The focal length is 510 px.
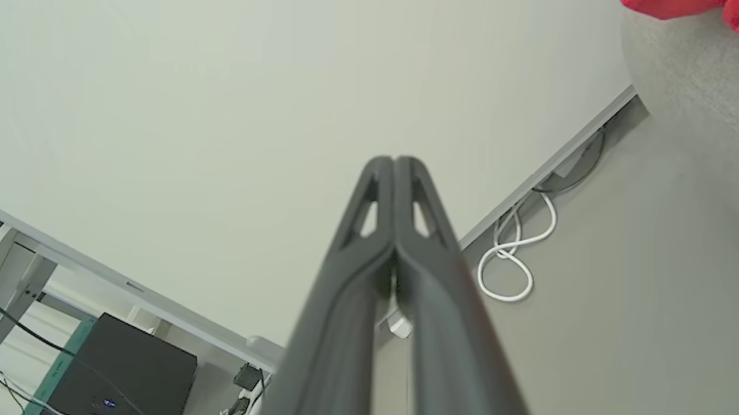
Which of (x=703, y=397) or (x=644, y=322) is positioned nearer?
(x=703, y=397)

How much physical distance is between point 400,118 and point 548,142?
24.9 centimetres

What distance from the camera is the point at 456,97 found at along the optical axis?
0.764 meters

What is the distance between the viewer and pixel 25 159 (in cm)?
86.1

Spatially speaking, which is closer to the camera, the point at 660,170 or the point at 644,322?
the point at 644,322

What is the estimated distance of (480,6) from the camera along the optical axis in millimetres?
679

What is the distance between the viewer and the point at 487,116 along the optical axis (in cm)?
78.1

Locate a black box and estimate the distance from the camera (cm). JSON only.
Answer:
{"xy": [115, 391], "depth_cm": 205.8}

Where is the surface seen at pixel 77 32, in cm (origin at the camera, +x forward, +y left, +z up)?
(72.8, 43.0, 25.7)

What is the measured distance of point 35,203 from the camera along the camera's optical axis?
0.915m

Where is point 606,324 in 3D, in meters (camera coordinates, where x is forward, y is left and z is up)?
(0.679, -0.319, -0.158)

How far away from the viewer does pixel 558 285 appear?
78.6cm

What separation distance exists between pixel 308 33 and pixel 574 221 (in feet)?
1.720

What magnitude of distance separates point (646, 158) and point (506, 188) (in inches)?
8.88

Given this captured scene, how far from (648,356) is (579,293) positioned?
0.148m

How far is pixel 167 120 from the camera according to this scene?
0.807 meters

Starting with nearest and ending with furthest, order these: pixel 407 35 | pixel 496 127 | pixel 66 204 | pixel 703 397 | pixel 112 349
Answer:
pixel 703 397, pixel 407 35, pixel 496 127, pixel 66 204, pixel 112 349

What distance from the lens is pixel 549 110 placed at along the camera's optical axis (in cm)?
77.0
